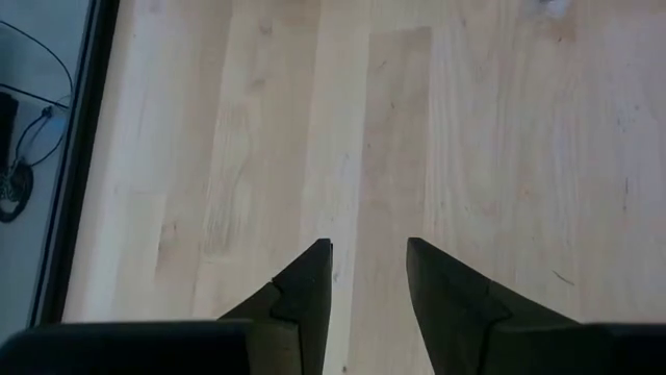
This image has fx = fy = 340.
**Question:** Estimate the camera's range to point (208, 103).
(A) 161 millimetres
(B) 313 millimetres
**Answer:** B

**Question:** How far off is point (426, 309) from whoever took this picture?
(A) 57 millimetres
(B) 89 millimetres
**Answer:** B

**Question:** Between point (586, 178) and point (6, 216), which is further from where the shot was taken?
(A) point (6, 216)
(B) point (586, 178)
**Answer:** A

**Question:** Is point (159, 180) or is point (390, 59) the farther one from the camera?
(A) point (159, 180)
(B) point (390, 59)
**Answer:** A

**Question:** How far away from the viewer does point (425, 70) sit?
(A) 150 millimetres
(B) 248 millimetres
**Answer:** B

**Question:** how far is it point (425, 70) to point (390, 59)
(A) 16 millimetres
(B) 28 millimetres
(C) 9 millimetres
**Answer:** B

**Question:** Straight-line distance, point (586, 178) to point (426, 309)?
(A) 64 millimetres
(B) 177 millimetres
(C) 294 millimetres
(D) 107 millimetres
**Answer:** B

